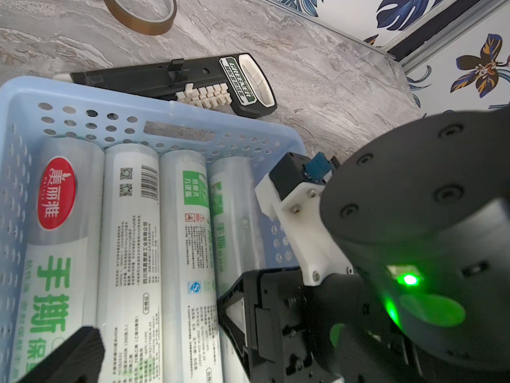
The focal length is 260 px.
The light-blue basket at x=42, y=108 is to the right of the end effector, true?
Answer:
no
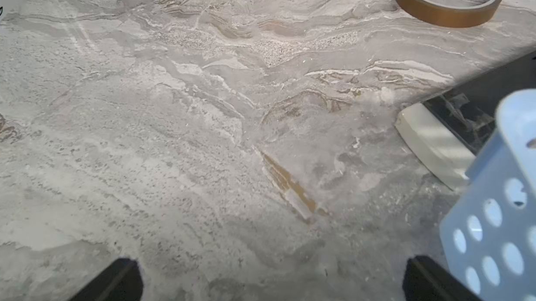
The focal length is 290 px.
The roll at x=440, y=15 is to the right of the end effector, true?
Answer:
yes
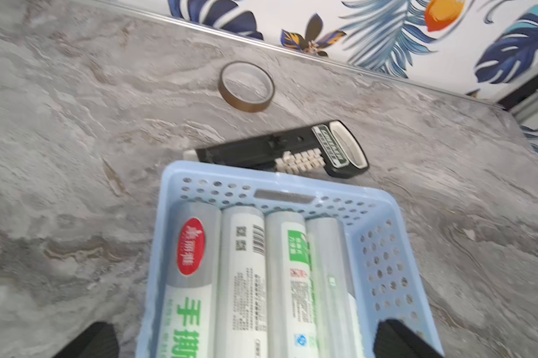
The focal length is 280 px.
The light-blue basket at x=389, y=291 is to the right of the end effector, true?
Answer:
yes
